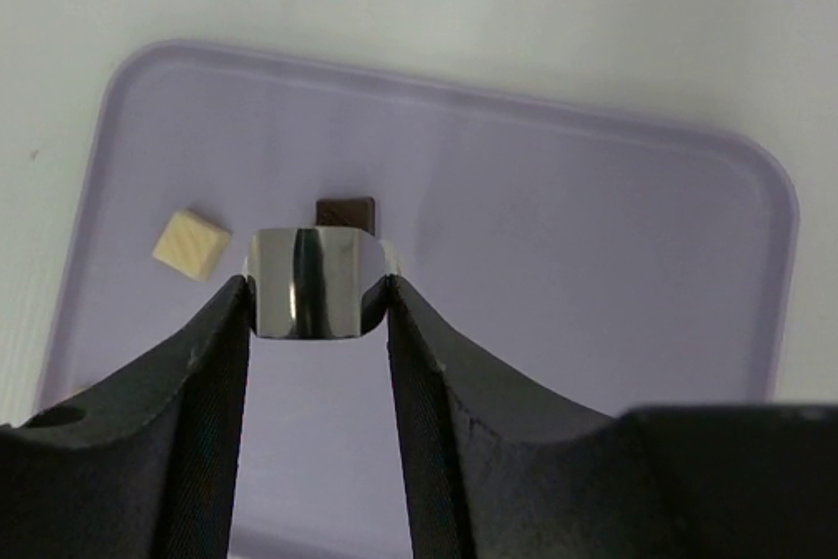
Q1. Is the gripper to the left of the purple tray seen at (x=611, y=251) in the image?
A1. Yep

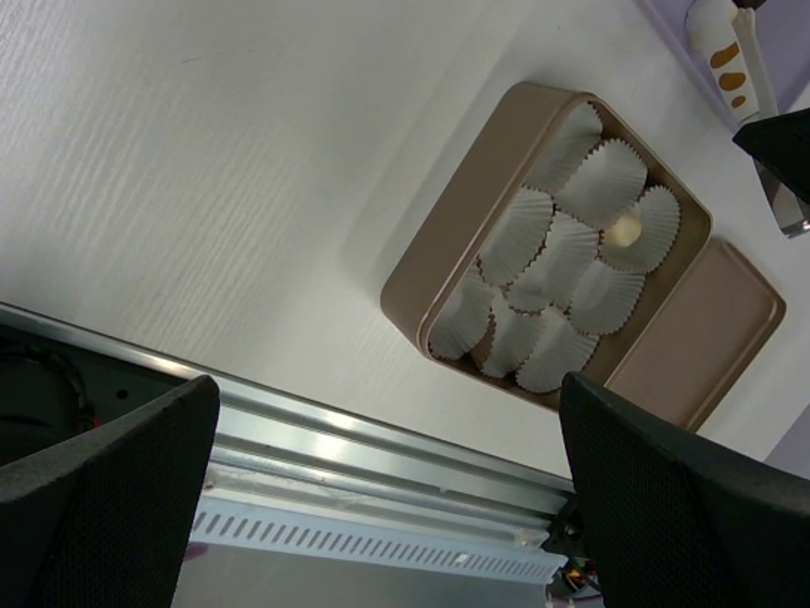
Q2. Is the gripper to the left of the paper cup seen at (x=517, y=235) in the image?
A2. Yep

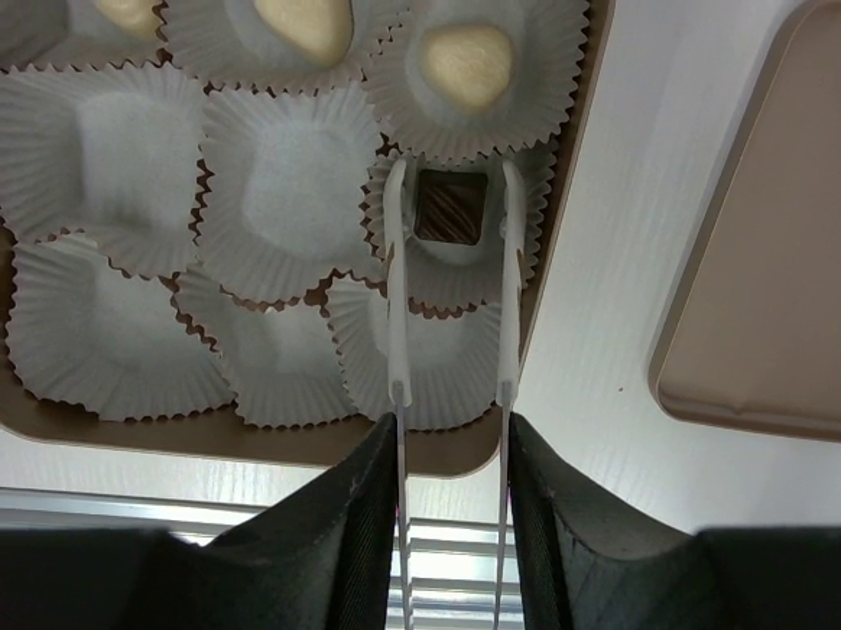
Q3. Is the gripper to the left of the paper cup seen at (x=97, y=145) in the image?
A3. Nope

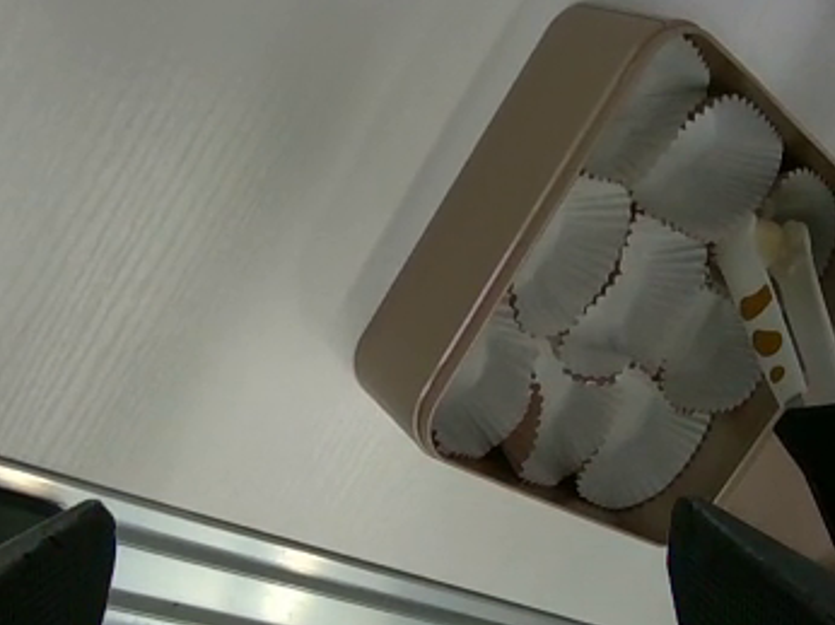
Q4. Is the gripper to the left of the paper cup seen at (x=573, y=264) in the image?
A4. Yep

